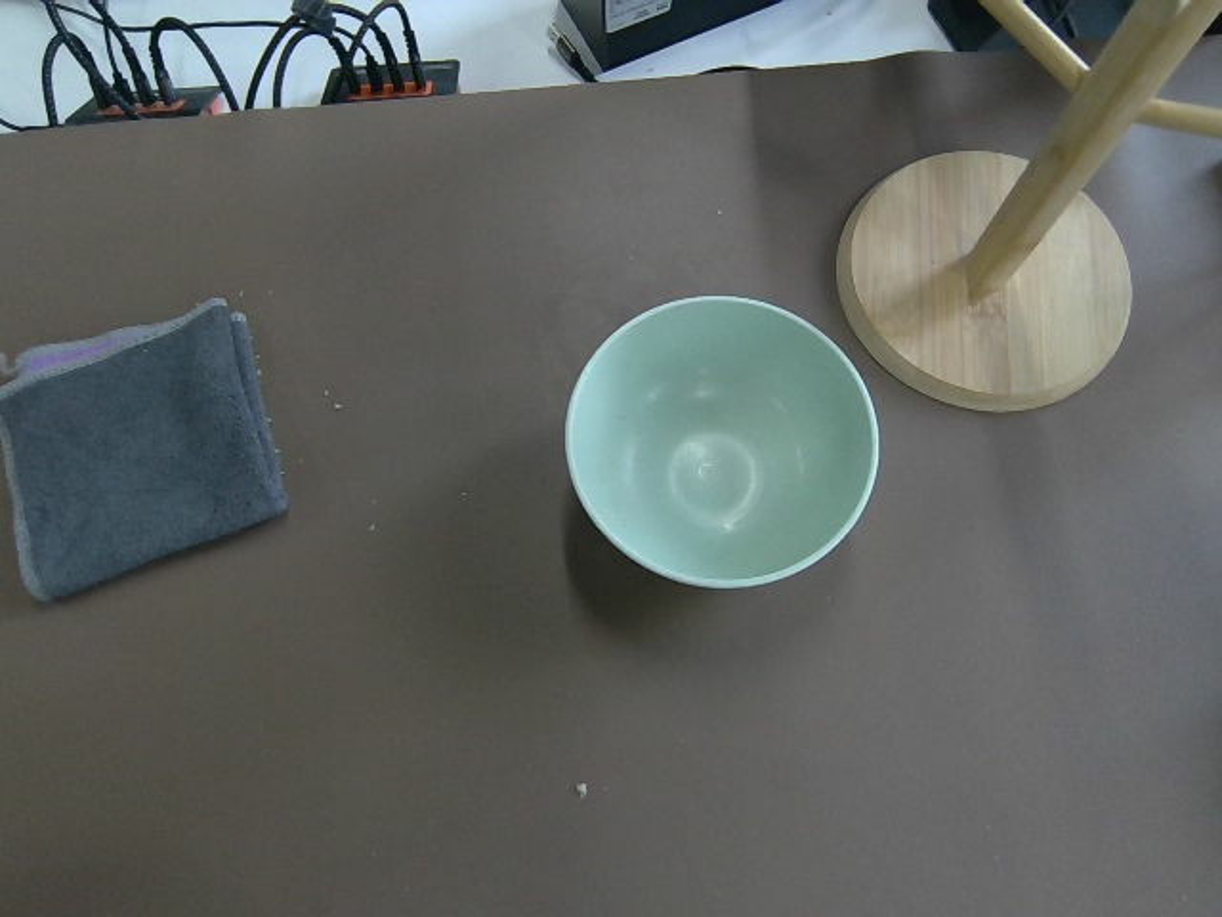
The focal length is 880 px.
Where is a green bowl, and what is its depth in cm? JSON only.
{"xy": [722, 428], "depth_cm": 42.4}
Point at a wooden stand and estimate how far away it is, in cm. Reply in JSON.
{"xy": [982, 272], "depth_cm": 43.8}
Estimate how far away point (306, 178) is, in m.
0.494
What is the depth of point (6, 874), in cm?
37.7
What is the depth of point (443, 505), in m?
0.429
